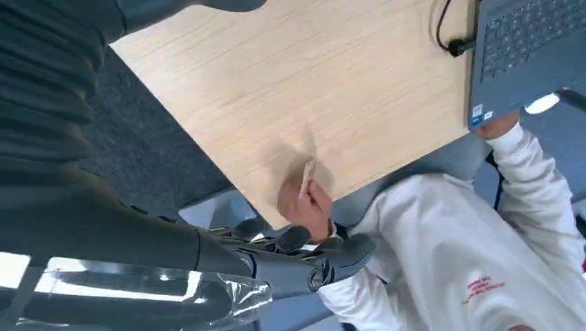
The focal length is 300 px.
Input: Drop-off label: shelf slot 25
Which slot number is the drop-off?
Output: The drop-off is shelf slot 25.
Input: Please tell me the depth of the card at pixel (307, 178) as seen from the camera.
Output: around 516 millimeters
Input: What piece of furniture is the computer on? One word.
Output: Table
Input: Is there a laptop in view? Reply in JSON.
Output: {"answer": true}
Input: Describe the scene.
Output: A person in a white top with red lettering sits at a light wooden table, holding a small pale item near its edge. A dark laptop with a cable plugged in is at the upper right. A black robotic arm and hand fill much of the left and lower part of the view.
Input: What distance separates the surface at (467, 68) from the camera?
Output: around 508 millimeters
